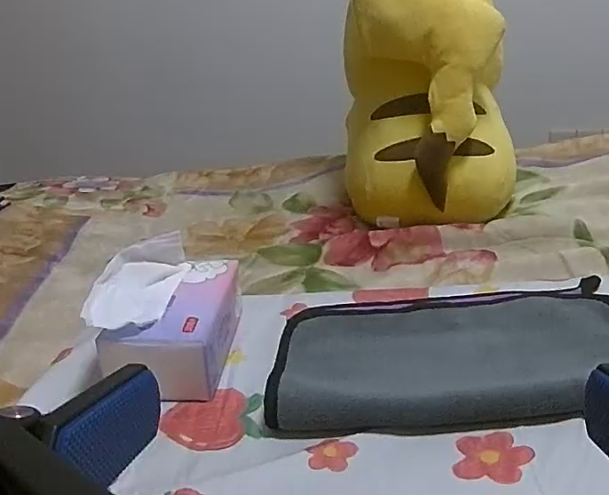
The z-distance from the camera to the grey towel located at (449, 361) is 0.51 metres.
From the viewpoint of this photo, the white flowered cloth located at (423, 481) is 0.40 metres away.
The tissue box located at (175, 330) is at a depth of 0.50 metres.
The depth at the yellow plush toy located at (427, 72) is 0.81 metres.
The point at (455, 377) appears at a camera distance of 0.48 metres.
The depth at the point at (308, 420) is 0.45 metres.
Between the yellow plush toy located at (427, 72) and the grey towel located at (449, 361), the distance is 0.43 metres.
